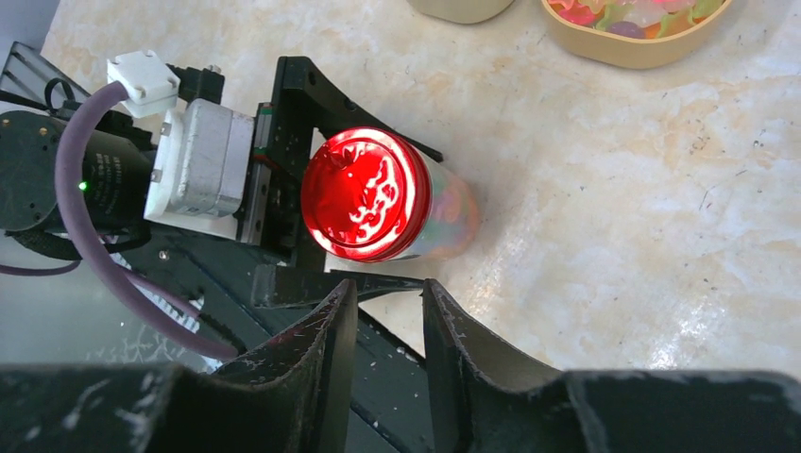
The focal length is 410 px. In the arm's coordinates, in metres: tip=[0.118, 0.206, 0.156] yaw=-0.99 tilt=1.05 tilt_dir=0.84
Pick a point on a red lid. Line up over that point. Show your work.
Red lid: at (366, 191)
Spot straight below the gripper: (480, 283)
Offset right in the picture ≈ -0.023 m
Offset up in the picture ≈ 0.043 m
Picture right, in the arm's axes = (cos(yaw), sin(yaw)) = (cos(-0.99), sin(-0.99)) = (0.549, -0.836)
Picture up, in the arm's axes = (-sin(yaw), cos(yaw)) = (0.836, 0.549)
Move = offset right · picture right + offset up · picture up = -0.023 · (0.549, -0.836) + 0.043 · (0.836, 0.549) = (0.023, 0.043) m
Goal = tip + move = (0.118, 0.206) + (0.023, 0.043) = (0.141, 0.249) m
Distance to move = √(0.023² + 0.043²) = 0.049 m
Lined up before moving (within 0.02 m)? 0.049 ≥ 0.02, so no
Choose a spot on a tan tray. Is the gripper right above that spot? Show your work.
Tan tray: at (626, 52)
Spot straight below the gripper: (480, 283)
Offset right in the picture ≈ 0.095 m
Offset up in the picture ≈ 0.130 m
Picture right, in the arm's axes = (cos(yaw), sin(yaw)) = (cos(-0.99), sin(-0.99)) = (0.549, -0.836)
Picture up, in the arm's axes = (-sin(yaw), cos(yaw)) = (0.836, 0.549)
Move = offset right · picture right + offset up · picture up = 0.095 · (0.549, -0.836) + 0.130 · (0.836, 0.549) = (0.161, -0.008) m
Goal = tip + move = (0.118, 0.206) + (0.161, -0.008) = (0.279, 0.198) m
Distance to move = √(0.161² + (-0.008)²) = 0.161 m
Lined up (within 0.02 m)? 0.161 ≥ 0.02, so no
